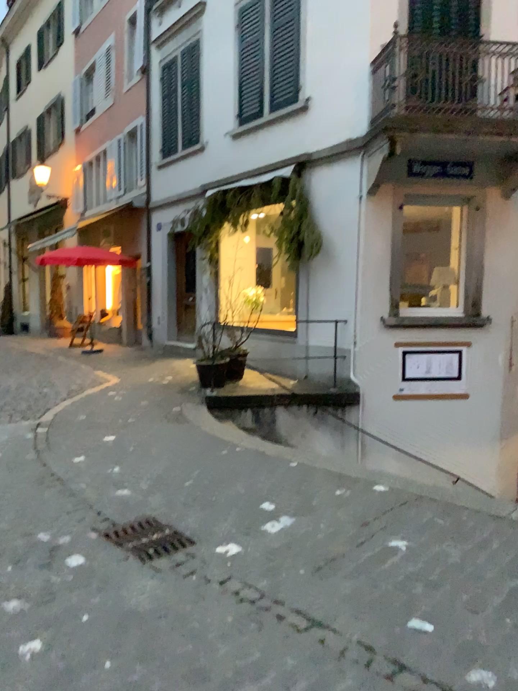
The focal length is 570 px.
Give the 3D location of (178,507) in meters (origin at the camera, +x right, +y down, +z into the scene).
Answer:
(-0.52, 1.10, 3.71)

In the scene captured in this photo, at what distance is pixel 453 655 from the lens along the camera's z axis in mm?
2217

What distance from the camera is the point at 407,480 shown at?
408cm

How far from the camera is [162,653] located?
7.31 ft

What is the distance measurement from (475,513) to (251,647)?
183 cm

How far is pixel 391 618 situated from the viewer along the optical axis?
2.46m

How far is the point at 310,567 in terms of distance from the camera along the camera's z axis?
2.92m

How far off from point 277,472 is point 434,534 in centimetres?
135

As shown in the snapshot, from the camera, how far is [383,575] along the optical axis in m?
2.81

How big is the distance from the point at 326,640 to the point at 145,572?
1.02 m

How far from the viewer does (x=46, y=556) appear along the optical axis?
3.02 metres

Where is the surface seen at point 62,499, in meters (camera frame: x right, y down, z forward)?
(-1.31, 1.08, 3.81)

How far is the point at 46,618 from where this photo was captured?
244 cm

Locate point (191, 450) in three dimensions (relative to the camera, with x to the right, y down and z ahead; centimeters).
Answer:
(-55, 94, 475)

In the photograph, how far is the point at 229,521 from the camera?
138 inches
